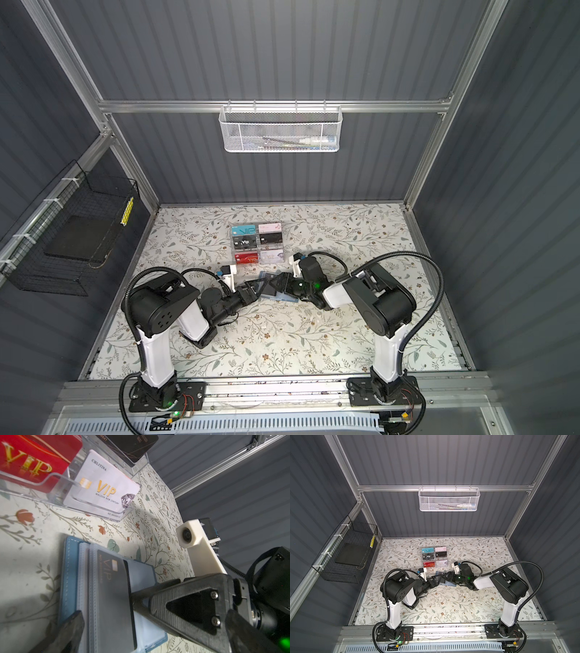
The side offset from the fingertips to the card holder near column 68, row 576 works out to 7 centimeters left.
Counting only the direction the gripper points, the card holder near column 68, row 576 is ahead of the jaw tips by 3 centimeters.
In the eye-in-hand camera, the up/down gap between the gripper's aim and the card holder near column 68, row 576 is 1 centimeter up.
